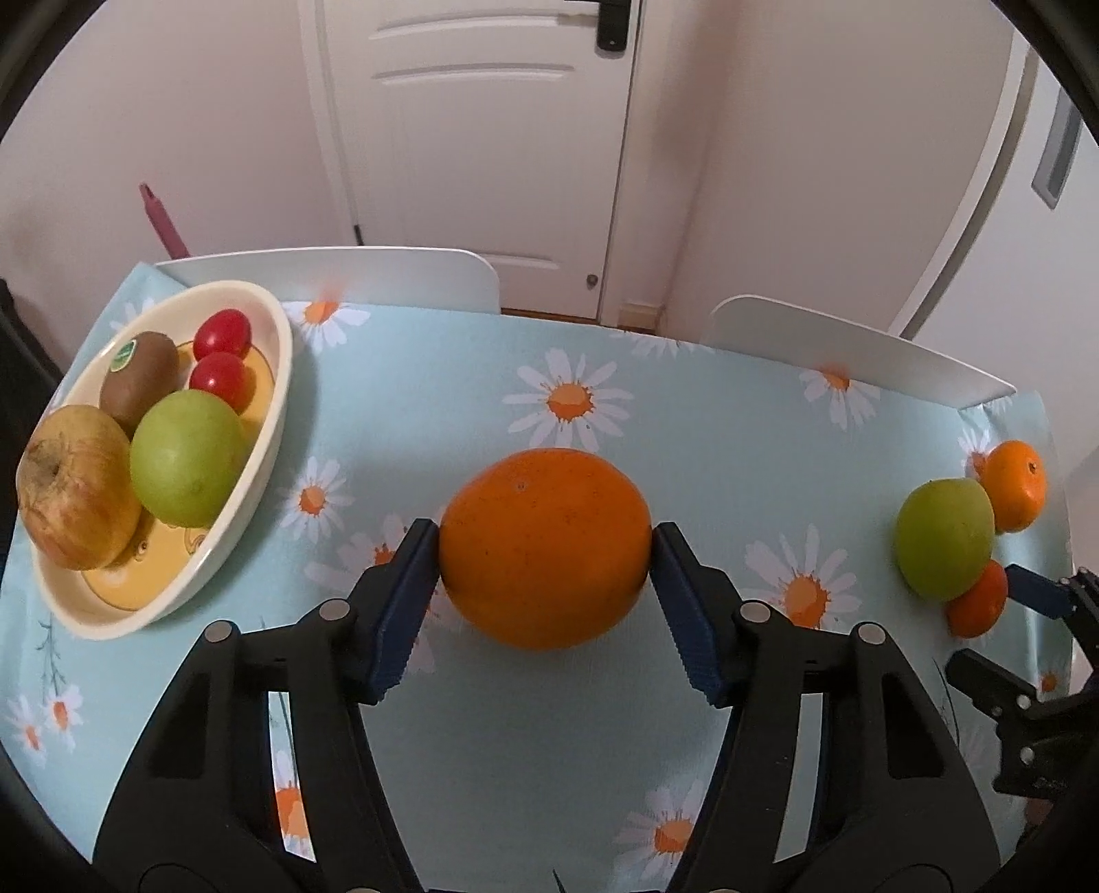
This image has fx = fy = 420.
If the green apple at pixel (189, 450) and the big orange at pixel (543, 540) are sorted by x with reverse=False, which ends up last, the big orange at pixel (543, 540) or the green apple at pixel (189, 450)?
The big orange

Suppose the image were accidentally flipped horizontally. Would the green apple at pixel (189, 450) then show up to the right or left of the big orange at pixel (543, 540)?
Right

